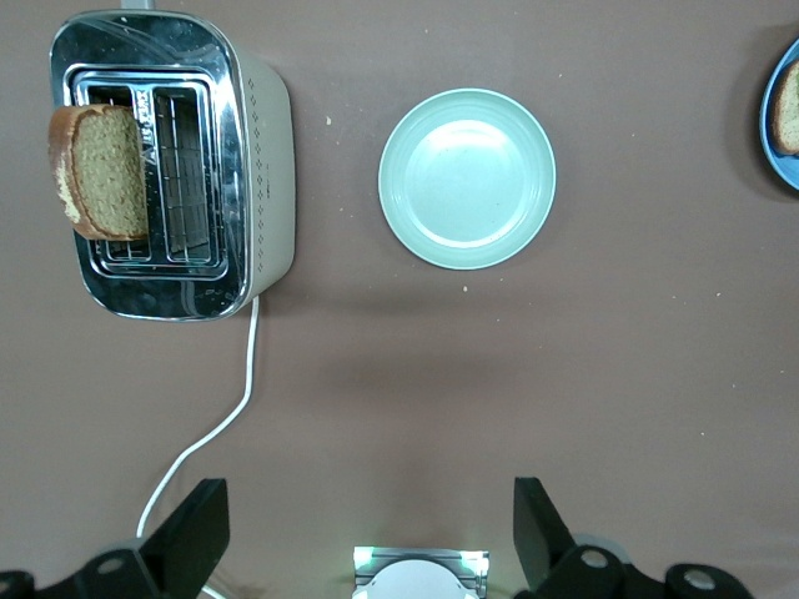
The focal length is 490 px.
How broad is the mint-green plate at [467, 165]? (Unit: inches) -> Just about 7.8 in.
Guess how far the toaster at [212, 112] is from the lens. (Unit: inches) -> About 15.0 in from the camera.
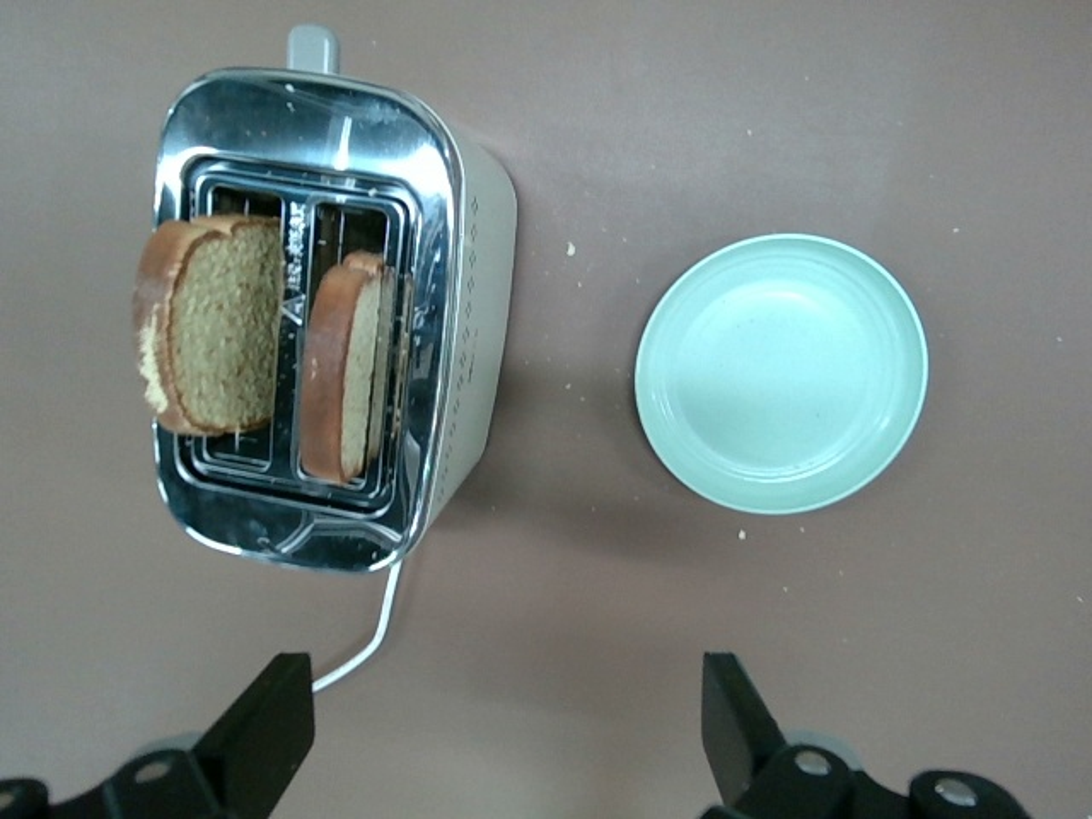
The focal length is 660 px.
Guess how far the toaster at [359, 169] is from the lens. (Unit: inches) -> About 11.9 in from the camera.
